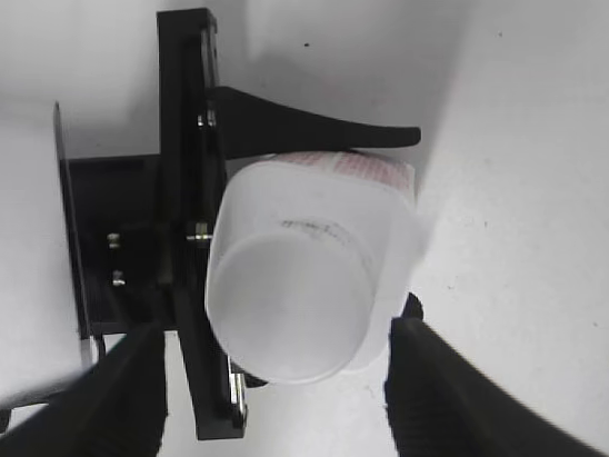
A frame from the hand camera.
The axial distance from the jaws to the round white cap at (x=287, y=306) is 8 millimetres.
